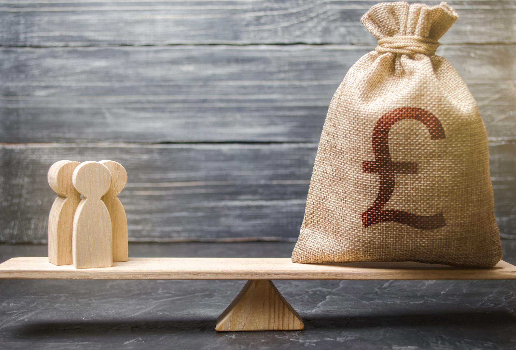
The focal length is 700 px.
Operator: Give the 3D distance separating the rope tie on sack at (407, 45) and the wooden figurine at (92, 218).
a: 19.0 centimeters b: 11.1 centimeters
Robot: a
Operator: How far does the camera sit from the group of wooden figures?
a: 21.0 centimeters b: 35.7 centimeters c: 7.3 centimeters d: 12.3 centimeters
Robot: b
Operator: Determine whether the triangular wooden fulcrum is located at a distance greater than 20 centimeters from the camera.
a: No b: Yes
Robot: b
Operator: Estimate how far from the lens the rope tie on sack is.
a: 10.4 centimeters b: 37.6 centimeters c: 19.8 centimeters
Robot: b
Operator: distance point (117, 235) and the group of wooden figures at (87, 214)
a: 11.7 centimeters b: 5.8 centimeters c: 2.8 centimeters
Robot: c
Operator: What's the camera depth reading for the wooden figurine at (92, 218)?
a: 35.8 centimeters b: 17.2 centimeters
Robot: a
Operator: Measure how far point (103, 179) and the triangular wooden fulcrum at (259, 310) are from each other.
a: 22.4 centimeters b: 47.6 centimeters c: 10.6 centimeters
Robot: c
